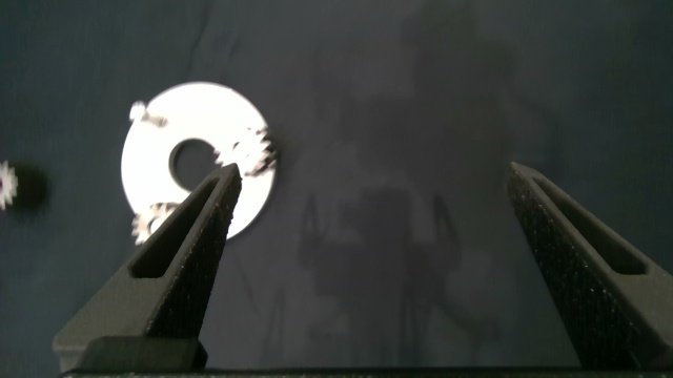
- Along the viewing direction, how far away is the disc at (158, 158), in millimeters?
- The camera is 301 millimeters from the disc at (158, 158).
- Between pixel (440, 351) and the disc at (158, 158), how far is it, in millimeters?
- Somewhere around 294 millimeters.
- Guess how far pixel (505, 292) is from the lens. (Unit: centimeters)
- Roughly 27.6 centimeters from the viewpoint.
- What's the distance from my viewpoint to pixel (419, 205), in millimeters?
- Roughly 283 millimeters.
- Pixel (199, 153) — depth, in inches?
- Its depth is about 11.9 inches.
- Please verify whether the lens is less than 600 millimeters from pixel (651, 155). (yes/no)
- yes
